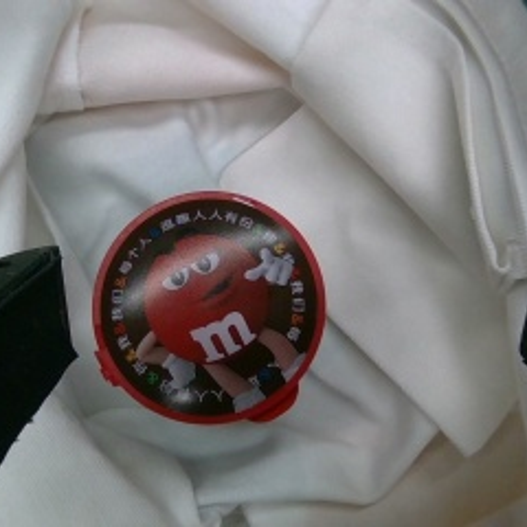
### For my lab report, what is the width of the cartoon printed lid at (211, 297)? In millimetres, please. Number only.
62

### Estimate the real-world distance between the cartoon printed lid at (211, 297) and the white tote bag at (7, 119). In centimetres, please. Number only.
10.6

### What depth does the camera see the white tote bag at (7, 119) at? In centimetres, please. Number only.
16.9

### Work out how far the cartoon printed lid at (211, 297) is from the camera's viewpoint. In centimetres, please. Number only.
12.9

